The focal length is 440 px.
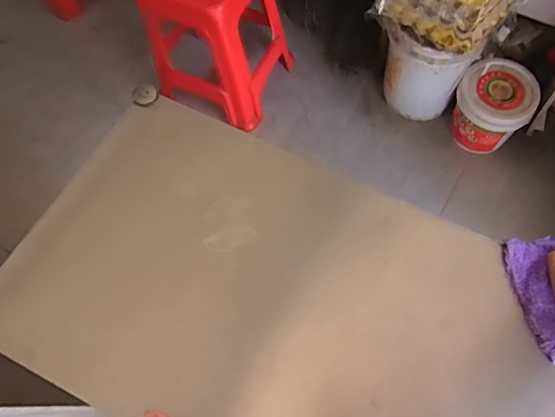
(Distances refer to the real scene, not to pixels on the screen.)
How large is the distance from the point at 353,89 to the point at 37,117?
1181 millimetres

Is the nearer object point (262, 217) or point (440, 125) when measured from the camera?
point (262, 217)

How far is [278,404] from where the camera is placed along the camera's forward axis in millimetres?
576

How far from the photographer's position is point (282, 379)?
59.0cm

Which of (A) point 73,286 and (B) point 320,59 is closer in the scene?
(A) point 73,286

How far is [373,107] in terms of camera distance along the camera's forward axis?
1627 millimetres

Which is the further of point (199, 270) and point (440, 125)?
point (440, 125)

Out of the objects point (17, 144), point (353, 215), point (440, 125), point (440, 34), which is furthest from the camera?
point (17, 144)

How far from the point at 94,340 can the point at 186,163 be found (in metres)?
0.287

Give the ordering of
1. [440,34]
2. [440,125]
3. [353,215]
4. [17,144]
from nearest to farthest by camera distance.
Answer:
1. [353,215]
2. [440,34]
3. [440,125]
4. [17,144]

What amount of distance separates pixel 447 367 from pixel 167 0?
3.843ft

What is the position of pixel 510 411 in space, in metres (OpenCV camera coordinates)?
(0.299, 0.261, 0.533)

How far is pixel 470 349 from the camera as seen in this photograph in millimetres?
573

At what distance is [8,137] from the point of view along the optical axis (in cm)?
173.7

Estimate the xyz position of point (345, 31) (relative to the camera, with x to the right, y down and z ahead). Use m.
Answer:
(0.260, -0.664, 1.639)

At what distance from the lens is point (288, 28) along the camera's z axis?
5.955 feet

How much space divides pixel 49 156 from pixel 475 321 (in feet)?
5.054

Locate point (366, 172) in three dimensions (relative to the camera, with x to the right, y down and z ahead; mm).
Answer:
(329, -133, 1594)

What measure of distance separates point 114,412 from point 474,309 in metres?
0.491

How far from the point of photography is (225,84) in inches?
57.36

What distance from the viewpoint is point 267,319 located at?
621 millimetres

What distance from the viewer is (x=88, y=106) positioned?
1686 mm

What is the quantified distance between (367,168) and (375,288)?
3.382 ft
